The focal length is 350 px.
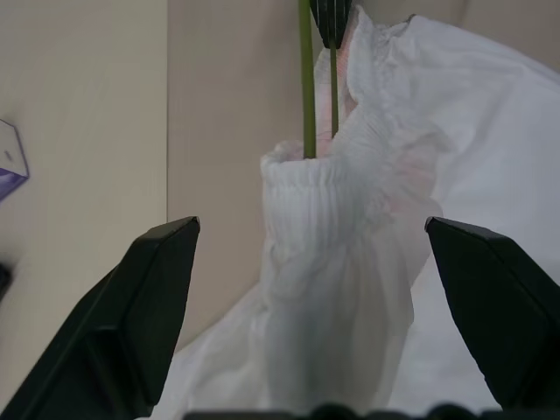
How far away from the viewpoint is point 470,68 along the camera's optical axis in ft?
0.854

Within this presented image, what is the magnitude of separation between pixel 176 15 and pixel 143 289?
16.66 inches

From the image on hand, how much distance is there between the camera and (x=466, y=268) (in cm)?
8.4

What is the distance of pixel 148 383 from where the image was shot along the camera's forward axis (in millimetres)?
67

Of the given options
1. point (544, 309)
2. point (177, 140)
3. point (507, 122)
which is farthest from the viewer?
point (177, 140)

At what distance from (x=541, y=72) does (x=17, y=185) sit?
51.4cm

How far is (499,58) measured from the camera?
0.255 meters

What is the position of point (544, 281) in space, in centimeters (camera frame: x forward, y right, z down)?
(6.5, 5.1, 1.3)

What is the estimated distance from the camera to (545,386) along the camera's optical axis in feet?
0.200

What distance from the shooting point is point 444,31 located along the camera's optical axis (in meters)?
0.273

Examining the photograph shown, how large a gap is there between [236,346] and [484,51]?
11.36 inches

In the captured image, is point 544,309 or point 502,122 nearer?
point 544,309

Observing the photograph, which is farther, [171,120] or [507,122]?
[171,120]

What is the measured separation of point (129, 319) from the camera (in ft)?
0.197

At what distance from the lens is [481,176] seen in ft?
0.772

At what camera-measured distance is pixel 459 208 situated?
0.229 m

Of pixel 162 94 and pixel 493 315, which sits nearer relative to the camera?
pixel 493 315

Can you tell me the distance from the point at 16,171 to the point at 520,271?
0.471 m

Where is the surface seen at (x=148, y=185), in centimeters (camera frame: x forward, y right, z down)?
(33.1, -12.7, -2.5)

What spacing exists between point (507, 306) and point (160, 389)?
7.4 cm

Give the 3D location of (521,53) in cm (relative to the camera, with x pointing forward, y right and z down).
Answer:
(25.1, 17.7, -11.6)

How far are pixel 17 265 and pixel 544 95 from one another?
19.73 inches

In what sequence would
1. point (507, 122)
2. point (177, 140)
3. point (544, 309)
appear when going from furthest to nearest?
1. point (177, 140)
2. point (507, 122)
3. point (544, 309)
